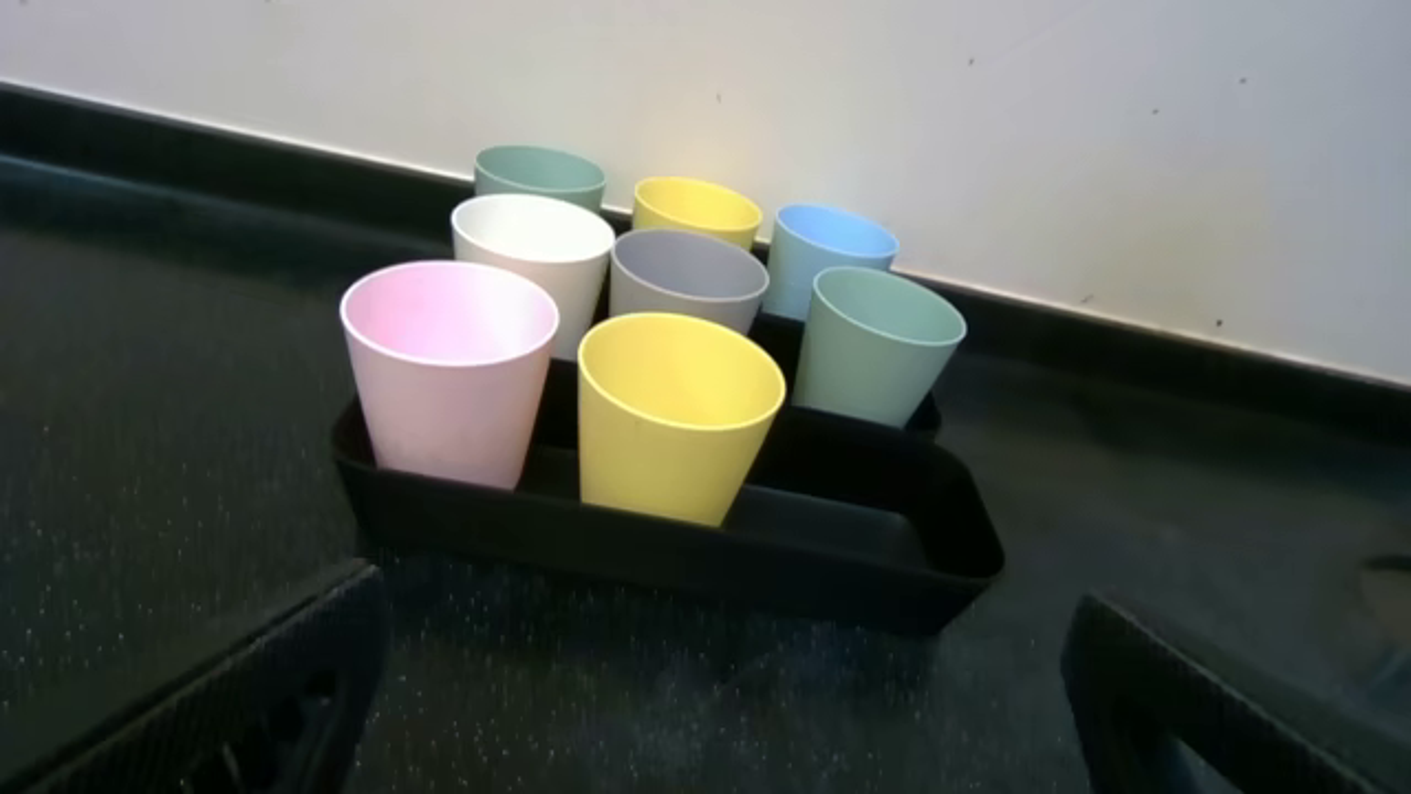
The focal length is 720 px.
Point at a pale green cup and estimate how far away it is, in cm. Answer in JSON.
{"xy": [909, 318], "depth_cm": 37.0}
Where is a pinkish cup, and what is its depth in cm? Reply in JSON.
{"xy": [448, 320], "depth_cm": 28.1}
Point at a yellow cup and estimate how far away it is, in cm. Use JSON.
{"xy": [677, 378], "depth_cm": 29.2}
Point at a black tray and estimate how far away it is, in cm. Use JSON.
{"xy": [894, 570], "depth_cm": 26.4}
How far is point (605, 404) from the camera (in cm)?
23.8
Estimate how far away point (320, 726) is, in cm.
9.2
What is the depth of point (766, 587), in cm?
27.7
